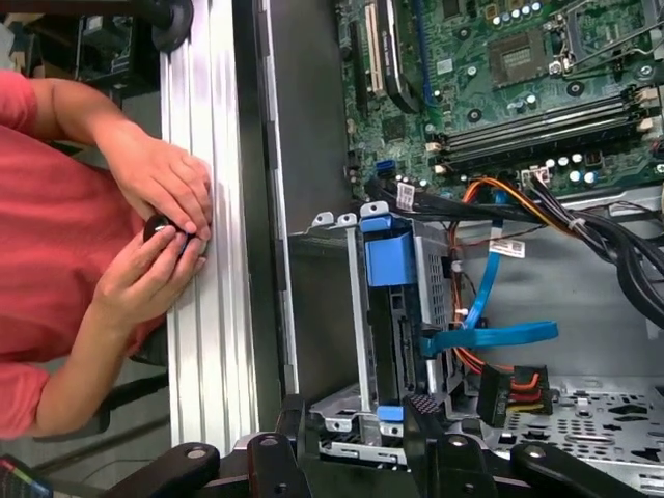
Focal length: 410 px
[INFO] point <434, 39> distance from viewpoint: 370 millimeters.
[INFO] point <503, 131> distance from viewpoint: 332 millimeters.
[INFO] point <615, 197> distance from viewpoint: 303 millimeters.
